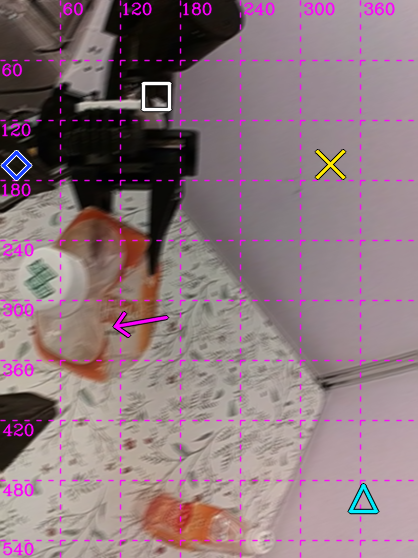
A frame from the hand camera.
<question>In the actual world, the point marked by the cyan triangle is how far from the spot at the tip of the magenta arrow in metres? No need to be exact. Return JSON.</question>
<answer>{"result_m": 0.56}</answer>
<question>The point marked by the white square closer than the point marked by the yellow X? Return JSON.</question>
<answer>{"result": true}</answer>
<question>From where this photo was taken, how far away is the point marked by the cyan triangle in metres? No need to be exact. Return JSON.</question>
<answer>{"result_m": 0.50}</answer>
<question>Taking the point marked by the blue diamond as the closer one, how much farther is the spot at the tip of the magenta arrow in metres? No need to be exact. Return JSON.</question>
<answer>{"result_m": 0.14}</answer>
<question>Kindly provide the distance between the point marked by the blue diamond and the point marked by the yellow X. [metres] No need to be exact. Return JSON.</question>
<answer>{"result_m": 0.58}</answer>
